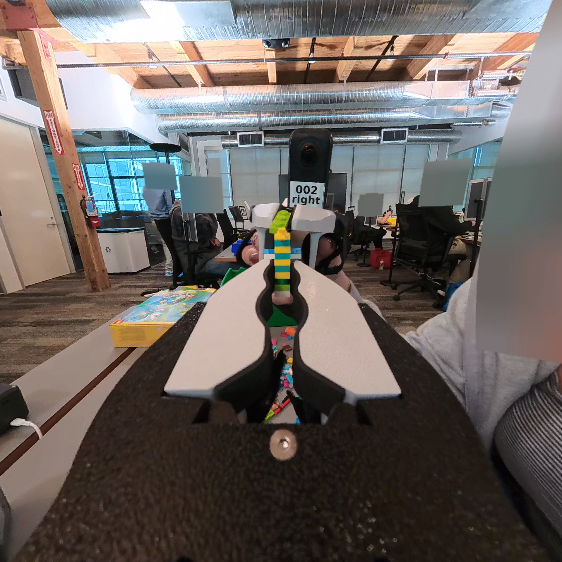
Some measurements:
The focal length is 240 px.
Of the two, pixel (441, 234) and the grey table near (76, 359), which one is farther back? pixel (441, 234)
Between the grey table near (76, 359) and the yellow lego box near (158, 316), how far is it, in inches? 7.4 in
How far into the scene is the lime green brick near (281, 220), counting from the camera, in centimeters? 13.8 cm
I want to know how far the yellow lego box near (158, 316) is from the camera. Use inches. 23.5 in
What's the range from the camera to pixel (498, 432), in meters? 0.290 m
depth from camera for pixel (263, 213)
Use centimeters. 15.2 cm
